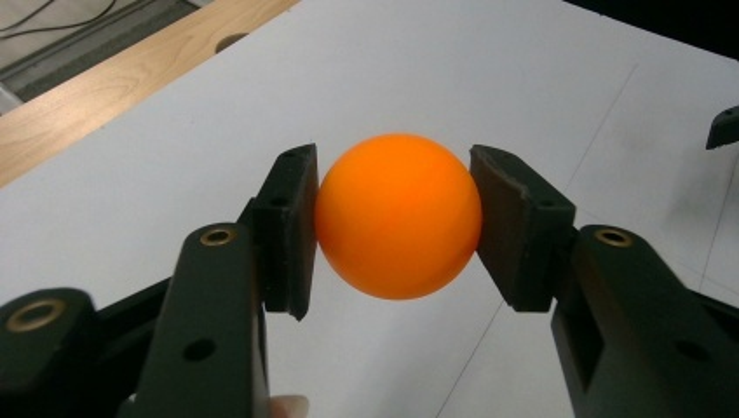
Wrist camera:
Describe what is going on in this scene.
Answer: A dark two-jawed gripper is holding a smooth orange ball between its fingers. Below it is a pale surface with thin lines on it, and a light wooden strip runs across the upper left corner. Some dark cables are visible beyond the strip.
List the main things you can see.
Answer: Ball, gripper jaws, white surface, wooden strip, cables
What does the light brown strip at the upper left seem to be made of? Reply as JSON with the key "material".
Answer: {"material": "wood"}
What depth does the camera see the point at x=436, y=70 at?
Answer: Around 32.9 cm.
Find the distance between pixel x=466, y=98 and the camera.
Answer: Around 31.1 cm.
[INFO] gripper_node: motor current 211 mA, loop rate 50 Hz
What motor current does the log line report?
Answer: The log line reports a motor current of 211 mA.
